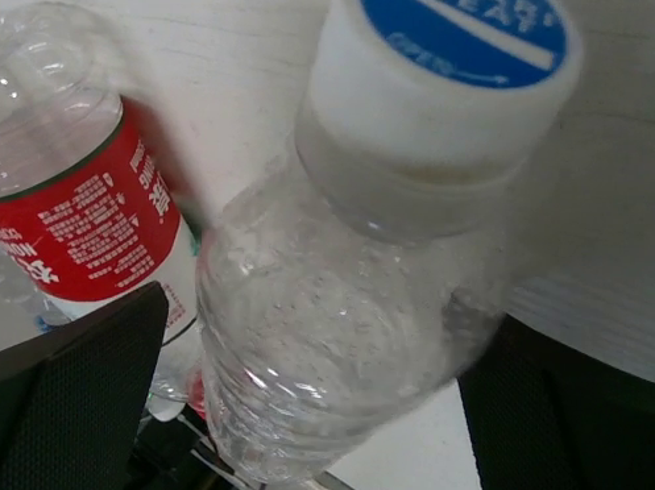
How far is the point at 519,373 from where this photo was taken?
0.092 m

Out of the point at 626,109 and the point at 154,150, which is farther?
the point at 154,150

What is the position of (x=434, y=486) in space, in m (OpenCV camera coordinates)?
(0.061, 0.137, 0.294)

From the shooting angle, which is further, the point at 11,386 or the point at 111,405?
the point at 111,405

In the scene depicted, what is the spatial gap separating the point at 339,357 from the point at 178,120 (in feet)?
0.382

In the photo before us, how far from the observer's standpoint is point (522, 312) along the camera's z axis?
13.9 cm

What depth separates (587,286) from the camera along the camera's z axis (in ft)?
0.386

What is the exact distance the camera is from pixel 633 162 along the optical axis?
0.297 feet

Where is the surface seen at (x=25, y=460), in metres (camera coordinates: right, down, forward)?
(-0.047, 0.034, 0.081)

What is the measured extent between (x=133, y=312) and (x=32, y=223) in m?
0.067

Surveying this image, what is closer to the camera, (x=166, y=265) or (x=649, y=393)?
(x=649, y=393)

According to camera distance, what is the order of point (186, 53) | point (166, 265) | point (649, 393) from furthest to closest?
point (166, 265) > point (186, 53) > point (649, 393)

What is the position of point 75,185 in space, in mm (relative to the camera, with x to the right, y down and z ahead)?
(-80, -19, 162)

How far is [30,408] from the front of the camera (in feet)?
0.270

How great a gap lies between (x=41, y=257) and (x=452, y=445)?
7.34 inches

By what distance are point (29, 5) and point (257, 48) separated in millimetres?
101

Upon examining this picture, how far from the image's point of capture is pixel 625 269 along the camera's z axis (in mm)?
108

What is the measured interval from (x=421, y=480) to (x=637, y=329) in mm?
215

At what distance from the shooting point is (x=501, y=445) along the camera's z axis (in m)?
0.102

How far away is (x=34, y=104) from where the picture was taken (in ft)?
0.514

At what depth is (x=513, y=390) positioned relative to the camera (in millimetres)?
96

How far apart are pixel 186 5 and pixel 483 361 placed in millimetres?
114

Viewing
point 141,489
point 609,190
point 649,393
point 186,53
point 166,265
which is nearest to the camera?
point 649,393
